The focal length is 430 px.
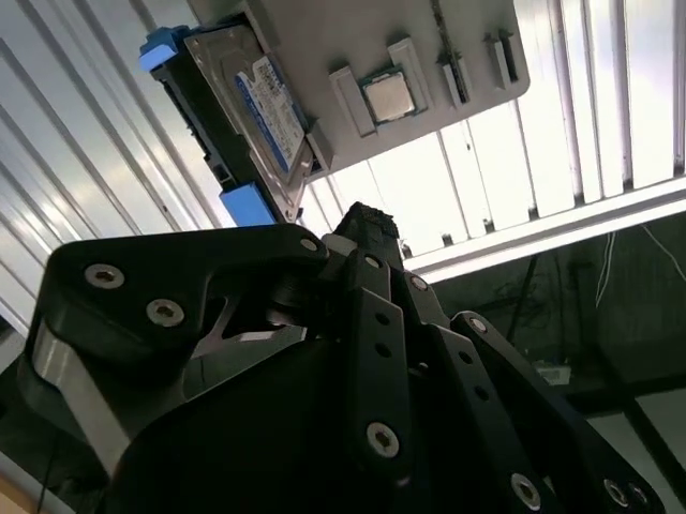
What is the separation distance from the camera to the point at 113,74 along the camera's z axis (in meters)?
0.339

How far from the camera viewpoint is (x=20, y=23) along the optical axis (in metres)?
0.322

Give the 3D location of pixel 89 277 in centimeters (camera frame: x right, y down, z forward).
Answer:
(-4.2, 0.4, 7.1)

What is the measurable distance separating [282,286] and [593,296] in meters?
1.581

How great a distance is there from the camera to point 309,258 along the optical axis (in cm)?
10.7

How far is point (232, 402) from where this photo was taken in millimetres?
67

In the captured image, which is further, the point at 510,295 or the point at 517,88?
the point at 510,295

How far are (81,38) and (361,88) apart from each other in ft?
0.723

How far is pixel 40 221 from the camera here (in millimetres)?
415

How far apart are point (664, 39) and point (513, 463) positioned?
0.368 metres

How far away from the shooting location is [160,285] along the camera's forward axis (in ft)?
0.252

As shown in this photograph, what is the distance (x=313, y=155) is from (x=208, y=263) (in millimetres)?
245

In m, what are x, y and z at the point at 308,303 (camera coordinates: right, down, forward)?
(-0.009, 0.013, 0.111)

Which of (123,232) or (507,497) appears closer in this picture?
(507,497)

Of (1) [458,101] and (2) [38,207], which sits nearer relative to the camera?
(1) [458,101]

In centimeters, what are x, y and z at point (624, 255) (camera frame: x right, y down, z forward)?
(90.5, 0.1, 134.5)

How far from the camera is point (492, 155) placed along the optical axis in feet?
1.180

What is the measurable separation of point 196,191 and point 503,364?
345 millimetres

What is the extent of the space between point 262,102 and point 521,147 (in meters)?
0.224

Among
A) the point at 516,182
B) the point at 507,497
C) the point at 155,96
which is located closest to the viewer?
the point at 507,497

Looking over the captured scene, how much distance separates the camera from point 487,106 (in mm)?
329

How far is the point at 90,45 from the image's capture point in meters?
0.328

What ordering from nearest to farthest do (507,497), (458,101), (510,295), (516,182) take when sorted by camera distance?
(507,497) → (458,101) → (516,182) → (510,295)
